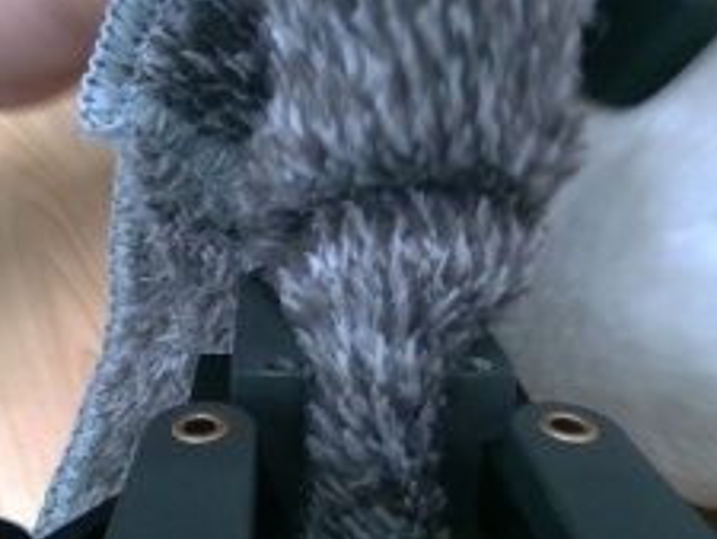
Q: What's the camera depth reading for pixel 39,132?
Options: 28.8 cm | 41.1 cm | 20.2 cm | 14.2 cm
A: 28.8 cm
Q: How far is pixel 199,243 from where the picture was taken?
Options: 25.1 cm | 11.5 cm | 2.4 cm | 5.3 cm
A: 11.5 cm
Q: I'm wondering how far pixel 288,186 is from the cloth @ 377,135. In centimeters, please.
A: 1.2 cm
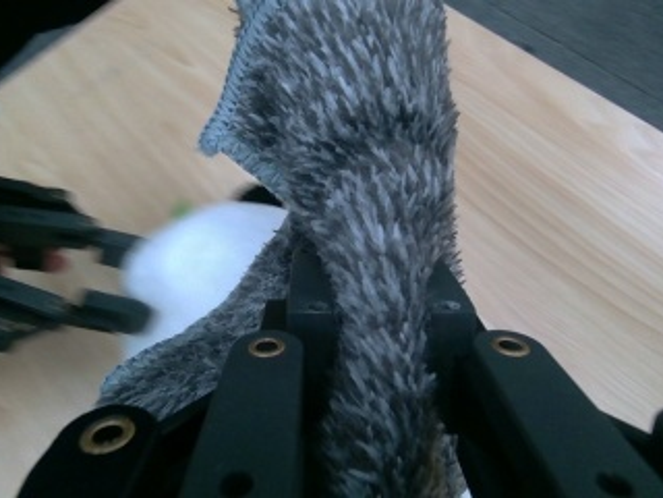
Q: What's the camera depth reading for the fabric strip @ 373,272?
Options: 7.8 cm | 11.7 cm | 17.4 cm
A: 7.8 cm
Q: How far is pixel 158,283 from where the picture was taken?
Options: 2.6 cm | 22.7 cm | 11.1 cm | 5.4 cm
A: 22.7 cm
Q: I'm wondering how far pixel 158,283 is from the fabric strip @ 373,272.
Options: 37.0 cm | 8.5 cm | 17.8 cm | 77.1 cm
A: 17.8 cm
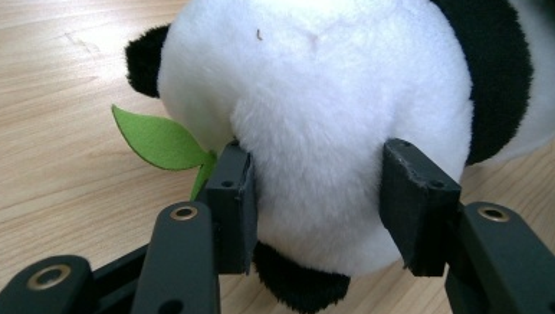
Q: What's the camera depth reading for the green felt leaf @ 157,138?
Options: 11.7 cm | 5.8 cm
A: 11.7 cm
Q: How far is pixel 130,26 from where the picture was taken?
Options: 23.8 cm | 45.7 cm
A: 23.8 cm
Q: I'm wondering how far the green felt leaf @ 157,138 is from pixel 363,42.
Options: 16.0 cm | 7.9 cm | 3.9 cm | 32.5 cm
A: 7.9 cm
